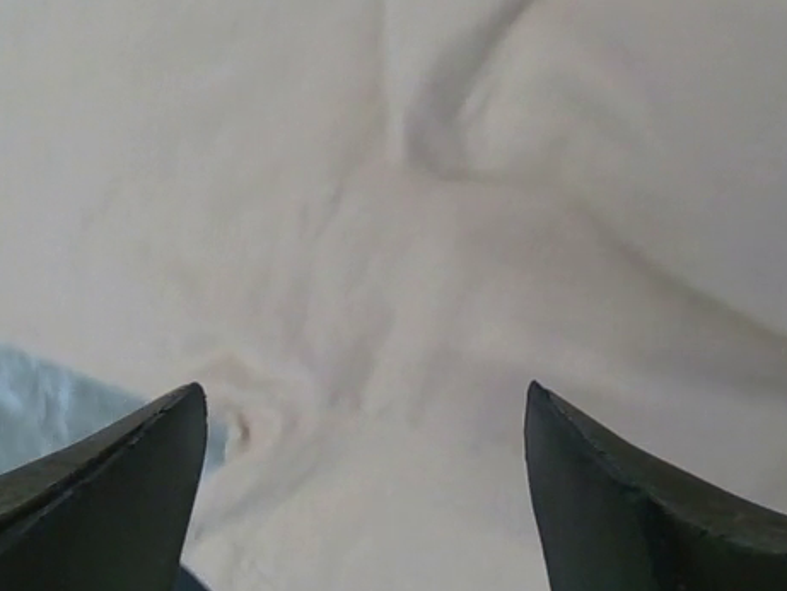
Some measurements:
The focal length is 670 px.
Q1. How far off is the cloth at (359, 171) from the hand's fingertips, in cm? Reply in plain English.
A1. The separation between the fingertips and the cloth at (359, 171) measures 11.5 centimetres.

